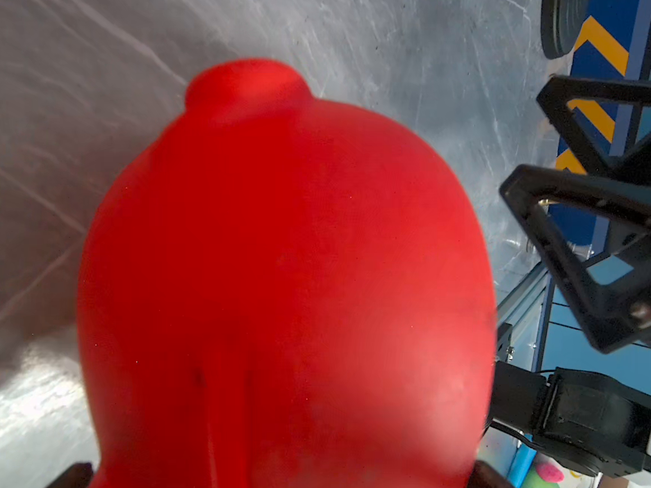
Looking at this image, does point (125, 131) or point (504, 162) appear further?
point (504, 162)

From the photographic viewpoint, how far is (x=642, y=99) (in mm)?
222

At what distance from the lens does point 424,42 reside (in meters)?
0.258

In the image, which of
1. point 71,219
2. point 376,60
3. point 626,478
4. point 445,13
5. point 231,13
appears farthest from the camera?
point 626,478

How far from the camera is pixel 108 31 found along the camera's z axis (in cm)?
11.2

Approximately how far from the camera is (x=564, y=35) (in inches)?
17.49

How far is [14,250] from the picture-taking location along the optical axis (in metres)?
0.098

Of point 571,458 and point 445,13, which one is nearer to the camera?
point 445,13

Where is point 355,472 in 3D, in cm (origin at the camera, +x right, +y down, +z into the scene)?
(0.5, 4.0, 6.9)

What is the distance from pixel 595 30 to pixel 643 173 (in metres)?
0.474

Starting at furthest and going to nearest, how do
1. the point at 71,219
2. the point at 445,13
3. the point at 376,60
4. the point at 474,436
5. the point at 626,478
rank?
the point at 626,478 → the point at 445,13 → the point at 376,60 → the point at 71,219 → the point at 474,436

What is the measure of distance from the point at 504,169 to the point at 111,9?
0.401 meters

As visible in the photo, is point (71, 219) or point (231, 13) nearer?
point (71, 219)

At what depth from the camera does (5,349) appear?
99 mm

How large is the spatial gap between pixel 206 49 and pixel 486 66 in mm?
275

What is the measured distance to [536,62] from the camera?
441 millimetres

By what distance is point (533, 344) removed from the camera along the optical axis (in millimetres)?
724

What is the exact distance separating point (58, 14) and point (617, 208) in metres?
0.197

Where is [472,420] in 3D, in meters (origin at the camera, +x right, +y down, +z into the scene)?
(0.030, 0.035, 0.082)

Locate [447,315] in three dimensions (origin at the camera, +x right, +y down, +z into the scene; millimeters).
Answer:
(24, 14, 77)

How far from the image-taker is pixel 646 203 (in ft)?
0.486

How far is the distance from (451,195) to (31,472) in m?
0.148

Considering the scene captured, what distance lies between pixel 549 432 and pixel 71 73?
1.534 ft
